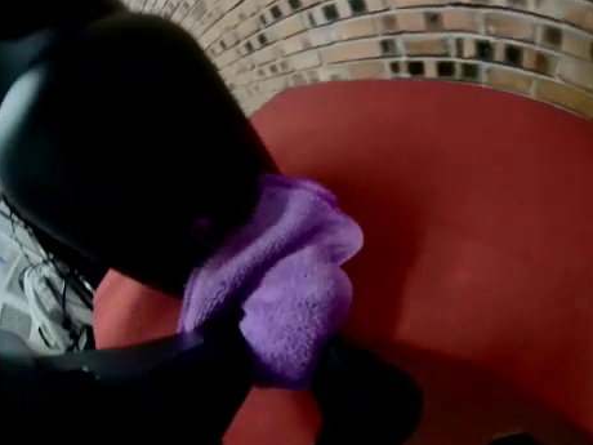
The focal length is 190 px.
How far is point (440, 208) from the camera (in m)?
0.110
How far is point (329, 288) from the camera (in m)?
0.080
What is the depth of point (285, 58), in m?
0.580
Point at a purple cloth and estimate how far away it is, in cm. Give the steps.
Position in the image: (284, 271)
Opposite edges: (225, 242), (343, 321)
Size in pixels = √((343 - 225)² + (321 - 242)²) = 142 px
Actual size ≈ 6.9 cm
Distance from the camera = focal length × actual size / size in pixels = 190 × 6.9 / 142 = 9.2 cm
